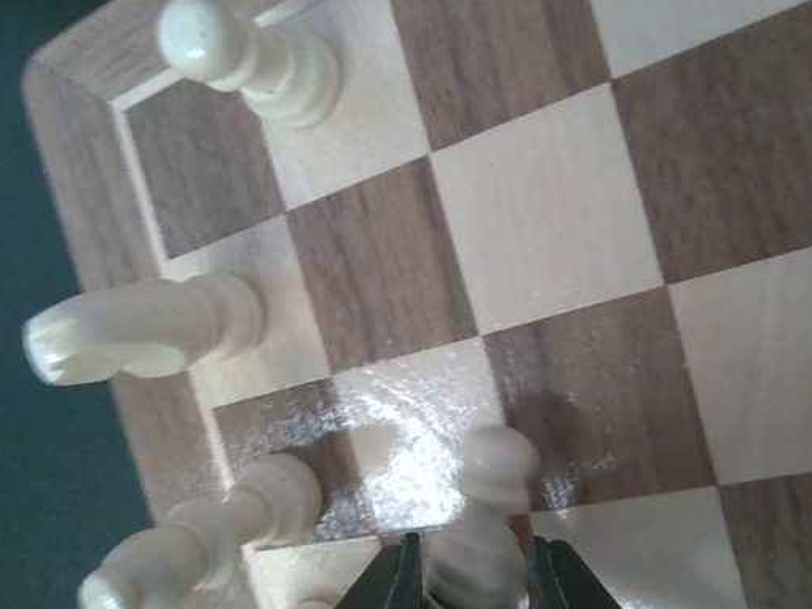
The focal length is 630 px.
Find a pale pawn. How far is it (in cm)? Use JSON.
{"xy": [284, 75], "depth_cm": 9.6}
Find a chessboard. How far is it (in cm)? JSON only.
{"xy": [576, 219], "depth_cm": 9.4}
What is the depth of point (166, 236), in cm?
12.3
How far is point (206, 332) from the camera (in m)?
0.105
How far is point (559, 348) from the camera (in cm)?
9.8
